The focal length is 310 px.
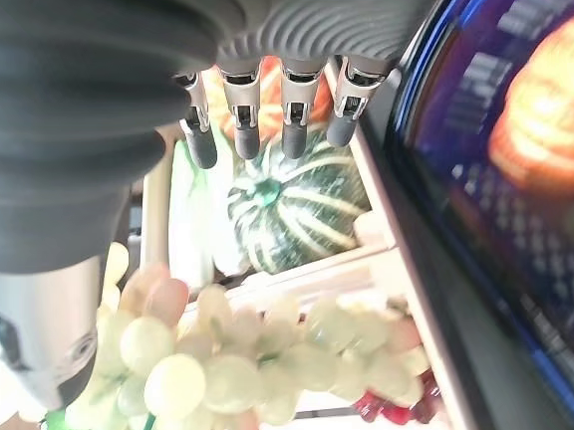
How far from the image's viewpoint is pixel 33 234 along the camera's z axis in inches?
1.97

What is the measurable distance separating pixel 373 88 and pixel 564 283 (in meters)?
0.320

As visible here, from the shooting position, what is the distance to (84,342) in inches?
2.76

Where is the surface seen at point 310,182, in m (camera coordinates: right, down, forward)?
(0.027, -0.038, 0.367)

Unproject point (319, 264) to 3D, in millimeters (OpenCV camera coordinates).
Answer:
(34, 52, 330)

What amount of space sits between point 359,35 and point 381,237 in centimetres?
24.8

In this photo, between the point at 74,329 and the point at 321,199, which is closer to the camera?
the point at 74,329

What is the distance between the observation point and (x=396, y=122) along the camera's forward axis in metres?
0.387

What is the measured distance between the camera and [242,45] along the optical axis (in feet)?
0.239

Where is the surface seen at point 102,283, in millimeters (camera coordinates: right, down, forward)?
(-42, 15, 68)

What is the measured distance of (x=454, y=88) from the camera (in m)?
0.372

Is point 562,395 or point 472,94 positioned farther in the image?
point 472,94

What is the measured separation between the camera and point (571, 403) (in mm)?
240

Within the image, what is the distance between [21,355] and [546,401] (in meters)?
0.345

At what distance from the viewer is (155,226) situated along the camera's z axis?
46.5cm

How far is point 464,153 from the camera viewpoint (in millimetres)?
409

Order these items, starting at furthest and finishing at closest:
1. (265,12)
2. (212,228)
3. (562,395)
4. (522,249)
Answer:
(212,228)
(522,249)
(562,395)
(265,12)

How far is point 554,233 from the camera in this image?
0.326 m

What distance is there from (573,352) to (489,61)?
297mm

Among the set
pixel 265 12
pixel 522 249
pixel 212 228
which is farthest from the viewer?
pixel 212 228

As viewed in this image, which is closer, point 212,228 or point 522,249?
point 522,249

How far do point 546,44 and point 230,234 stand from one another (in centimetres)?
38.8
